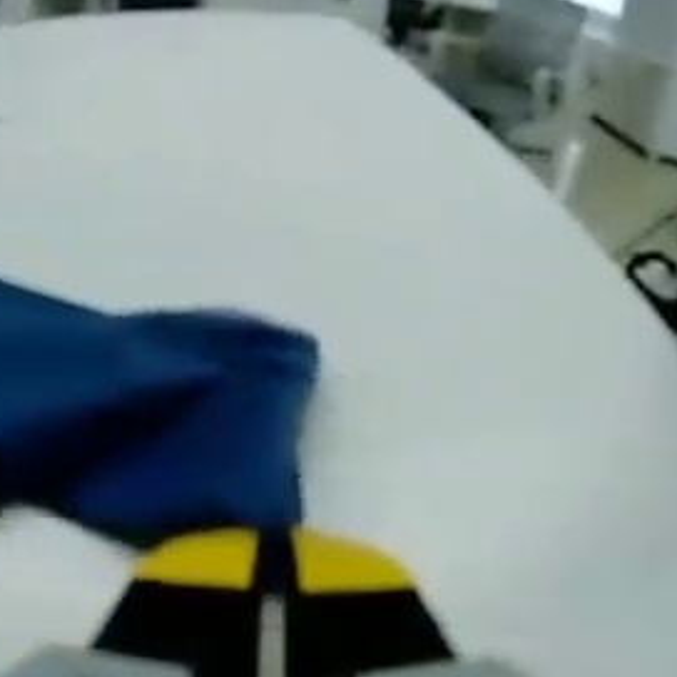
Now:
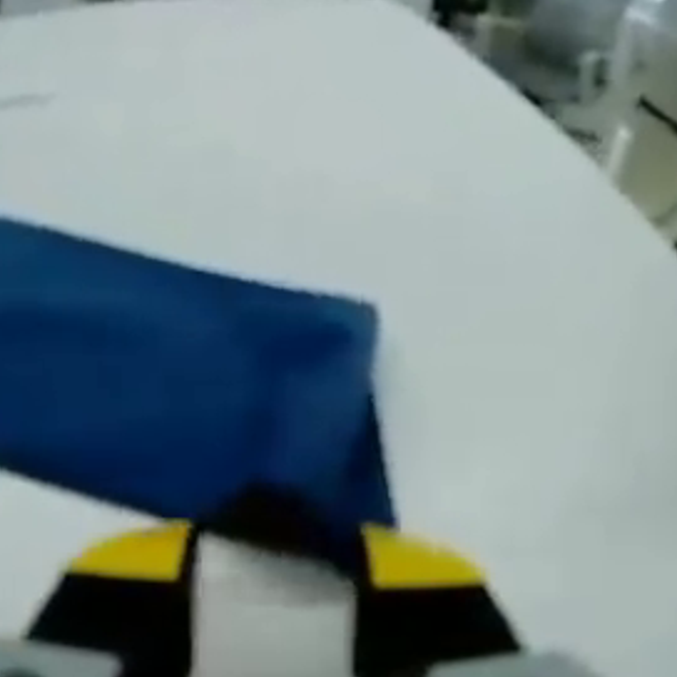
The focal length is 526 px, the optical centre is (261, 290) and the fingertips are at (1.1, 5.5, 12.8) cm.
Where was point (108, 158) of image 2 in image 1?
[49, 190]
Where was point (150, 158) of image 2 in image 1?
[93, 191]
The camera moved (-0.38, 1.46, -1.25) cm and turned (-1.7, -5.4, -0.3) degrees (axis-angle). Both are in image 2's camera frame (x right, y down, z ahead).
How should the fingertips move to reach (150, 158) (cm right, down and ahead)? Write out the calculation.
In image 1: (93, 191)
Lens distortion: small
With the camera's turn undone = (93, 191) rotated by (1.7, 5.4, 0.3) degrees = (146, 177)
Disparity in y = 177 - 158 = 19 px
Pixels from centre = 177 - 290 = -113 px
Depth = (focal length · move down - pixels from centre · move ahead) / disparity = (526 · 1.46 - (-113) · (-1.25)) / 19 = (767.96 - 141.25) / 19 = 626.71 / 19 = 33.0 cm
Right of the camera ≈ -7.3 cm
Down from the camera ≈ -8.6 cm
Offset = (right, down, depth) - fingertips = (-7.3, -8.6, 33.0) - (1.1, 5.5, 12.8) = (-8.4, -14.1, 20.2) cm
Would the fingertips close on that exact spot? no
